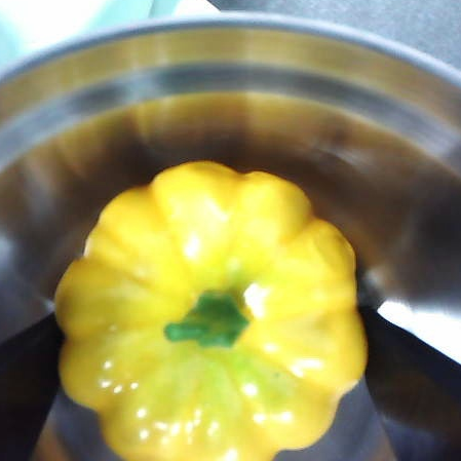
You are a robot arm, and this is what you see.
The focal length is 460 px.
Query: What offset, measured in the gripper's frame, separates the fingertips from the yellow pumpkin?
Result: left 0.00 metres, then up 0.02 metres, then back 0.02 metres
